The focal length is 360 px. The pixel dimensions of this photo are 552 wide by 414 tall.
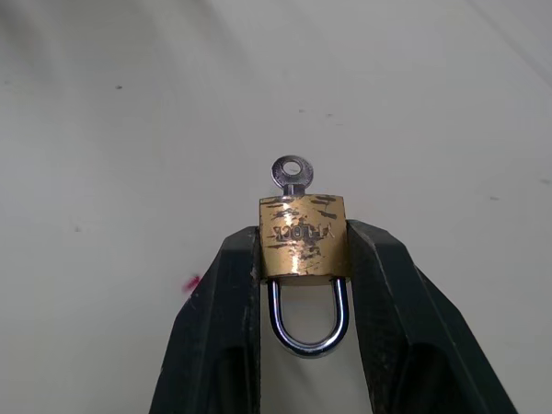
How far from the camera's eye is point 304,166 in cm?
10.7

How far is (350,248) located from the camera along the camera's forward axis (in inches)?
3.73

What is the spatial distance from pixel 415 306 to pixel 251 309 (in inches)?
1.17

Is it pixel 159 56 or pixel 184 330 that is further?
pixel 159 56

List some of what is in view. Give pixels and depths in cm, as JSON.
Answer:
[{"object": "padlock", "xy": [303, 238], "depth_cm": 9.2}, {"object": "key", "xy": [292, 175], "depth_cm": 10.6}]

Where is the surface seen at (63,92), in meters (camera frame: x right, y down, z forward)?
(-0.086, -0.046, 0.141)

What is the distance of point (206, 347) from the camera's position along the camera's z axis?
0.061 m

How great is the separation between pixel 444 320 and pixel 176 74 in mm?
144

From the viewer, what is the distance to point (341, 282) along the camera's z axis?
0.093m

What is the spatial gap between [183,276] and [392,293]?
7.1cm

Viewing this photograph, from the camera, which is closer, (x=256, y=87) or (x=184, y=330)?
(x=184, y=330)

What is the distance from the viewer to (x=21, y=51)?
0.145m

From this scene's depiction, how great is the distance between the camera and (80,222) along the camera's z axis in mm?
119

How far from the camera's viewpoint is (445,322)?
0.065 meters

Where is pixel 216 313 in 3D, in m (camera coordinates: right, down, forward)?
(-0.011, 0.019, 0.066)

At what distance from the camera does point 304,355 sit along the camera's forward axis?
3.52 inches

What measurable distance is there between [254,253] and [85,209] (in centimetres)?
7.4

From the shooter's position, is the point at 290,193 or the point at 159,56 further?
the point at 159,56
